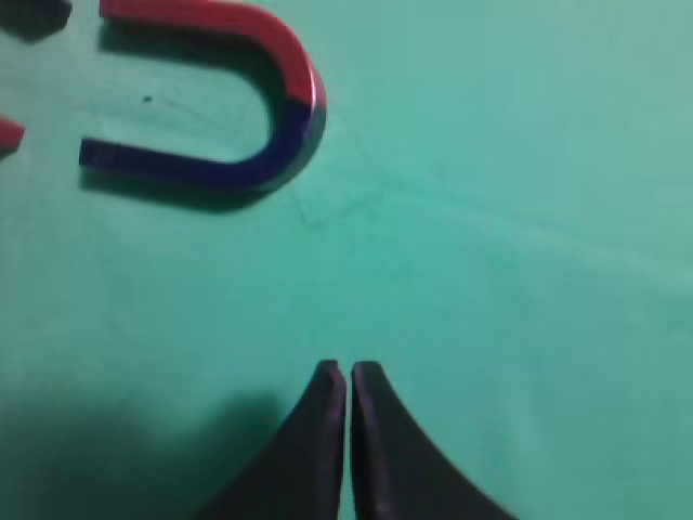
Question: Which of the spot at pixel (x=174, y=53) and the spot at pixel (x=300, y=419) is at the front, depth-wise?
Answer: The spot at pixel (x=300, y=419)

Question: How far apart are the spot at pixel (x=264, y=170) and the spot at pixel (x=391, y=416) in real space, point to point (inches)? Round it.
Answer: ~4 inches

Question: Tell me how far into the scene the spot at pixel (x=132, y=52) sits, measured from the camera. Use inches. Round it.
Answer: ~8 inches

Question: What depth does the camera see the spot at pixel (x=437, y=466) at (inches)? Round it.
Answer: ~3 inches

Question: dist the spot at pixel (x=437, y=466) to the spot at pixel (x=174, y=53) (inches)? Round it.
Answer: ~7 inches

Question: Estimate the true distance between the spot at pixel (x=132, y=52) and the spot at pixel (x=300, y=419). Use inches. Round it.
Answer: ~7 inches

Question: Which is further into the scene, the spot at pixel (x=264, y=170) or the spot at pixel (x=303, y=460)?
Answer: The spot at pixel (x=264, y=170)

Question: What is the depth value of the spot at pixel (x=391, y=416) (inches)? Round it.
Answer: ~4 inches

